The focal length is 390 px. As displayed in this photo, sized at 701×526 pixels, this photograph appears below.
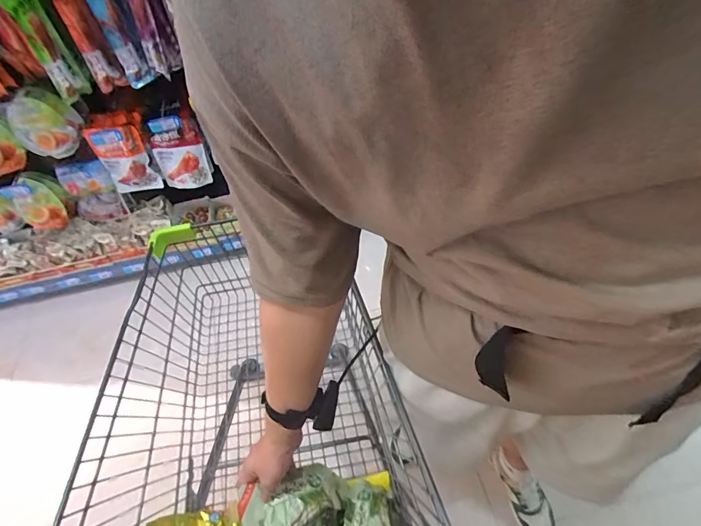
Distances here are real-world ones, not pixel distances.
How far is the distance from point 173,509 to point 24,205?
1.221m

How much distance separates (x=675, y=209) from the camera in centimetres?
25.2

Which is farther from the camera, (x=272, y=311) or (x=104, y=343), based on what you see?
(x=104, y=343)

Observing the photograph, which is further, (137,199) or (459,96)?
(137,199)

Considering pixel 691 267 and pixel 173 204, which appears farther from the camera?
pixel 173 204

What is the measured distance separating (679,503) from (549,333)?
1435 millimetres

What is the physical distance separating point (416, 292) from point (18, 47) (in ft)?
4.279

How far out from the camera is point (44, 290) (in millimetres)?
1612

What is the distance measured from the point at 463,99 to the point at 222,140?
0.168 metres

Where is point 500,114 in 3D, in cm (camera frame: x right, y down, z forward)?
(7.9, -7.8, 20.6)

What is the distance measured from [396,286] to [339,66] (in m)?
0.301

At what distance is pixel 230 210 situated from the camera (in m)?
1.680

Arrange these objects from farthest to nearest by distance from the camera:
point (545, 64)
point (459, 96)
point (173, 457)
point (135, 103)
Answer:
point (135, 103)
point (173, 457)
point (459, 96)
point (545, 64)

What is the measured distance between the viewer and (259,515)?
615 mm

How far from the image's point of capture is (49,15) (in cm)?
97.6

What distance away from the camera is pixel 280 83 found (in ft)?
0.725

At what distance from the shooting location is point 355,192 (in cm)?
27.6

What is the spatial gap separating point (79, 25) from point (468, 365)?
1.274 m

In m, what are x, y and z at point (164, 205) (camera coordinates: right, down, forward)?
(-0.769, -0.239, 1.567)

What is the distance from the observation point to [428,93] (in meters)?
0.207

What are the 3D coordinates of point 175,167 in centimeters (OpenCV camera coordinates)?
(-65.2, -35.6, 141.3)

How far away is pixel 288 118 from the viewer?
23.8 cm

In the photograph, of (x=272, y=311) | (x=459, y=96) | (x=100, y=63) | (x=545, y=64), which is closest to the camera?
(x=545, y=64)
